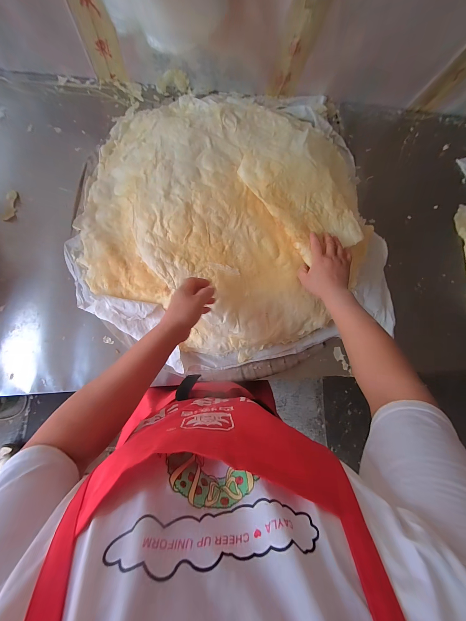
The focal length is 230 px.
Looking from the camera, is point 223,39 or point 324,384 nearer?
point 223,39

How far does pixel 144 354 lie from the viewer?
1.149 feet

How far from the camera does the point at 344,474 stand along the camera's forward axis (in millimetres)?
225

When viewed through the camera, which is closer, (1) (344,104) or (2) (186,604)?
(2) (186,604)

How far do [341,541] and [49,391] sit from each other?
2.122 feet

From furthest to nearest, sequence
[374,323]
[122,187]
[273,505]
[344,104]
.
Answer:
[344,104] > [122,187] > [374,323] > [273,505]

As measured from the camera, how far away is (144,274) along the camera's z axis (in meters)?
0.54

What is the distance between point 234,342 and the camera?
56.7 centimetres

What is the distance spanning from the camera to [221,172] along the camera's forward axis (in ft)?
1.81

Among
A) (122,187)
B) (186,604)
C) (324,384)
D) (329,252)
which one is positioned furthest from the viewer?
(324,384)

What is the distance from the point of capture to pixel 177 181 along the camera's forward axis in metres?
0.54

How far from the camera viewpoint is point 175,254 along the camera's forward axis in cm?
53.6

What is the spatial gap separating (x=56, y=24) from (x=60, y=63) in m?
0.07

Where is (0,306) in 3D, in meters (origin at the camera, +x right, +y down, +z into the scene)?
(-0.560, -0.010, 0.560)

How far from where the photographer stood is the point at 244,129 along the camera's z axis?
0.57 metres

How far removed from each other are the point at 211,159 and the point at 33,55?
0.49 metres

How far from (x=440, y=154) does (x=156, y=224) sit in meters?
0.90

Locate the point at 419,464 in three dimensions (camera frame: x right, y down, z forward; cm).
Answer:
(18.8, 15.5, 23.4)

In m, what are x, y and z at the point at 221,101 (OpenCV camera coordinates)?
(-0.029, -0.527, 0.587)

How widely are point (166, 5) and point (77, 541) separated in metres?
0.76

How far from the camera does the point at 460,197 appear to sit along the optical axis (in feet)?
2.40

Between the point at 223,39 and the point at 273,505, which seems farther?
the point at 223,39

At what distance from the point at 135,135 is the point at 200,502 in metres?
0.73
